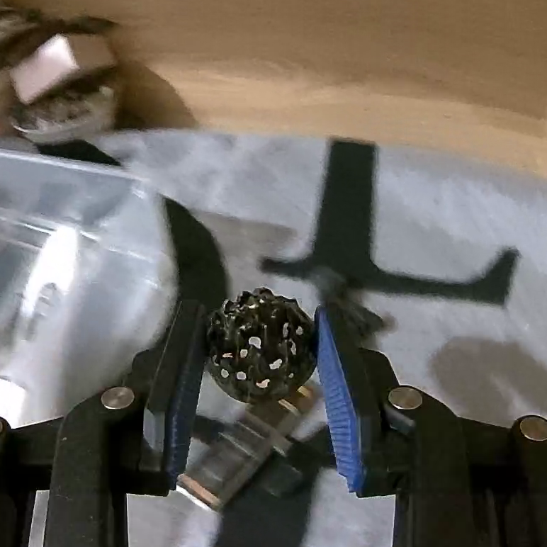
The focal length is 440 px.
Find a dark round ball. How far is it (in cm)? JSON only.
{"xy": [261, 352], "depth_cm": 11.0}
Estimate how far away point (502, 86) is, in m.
0.331
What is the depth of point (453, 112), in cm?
36.1
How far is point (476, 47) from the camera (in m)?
0.317
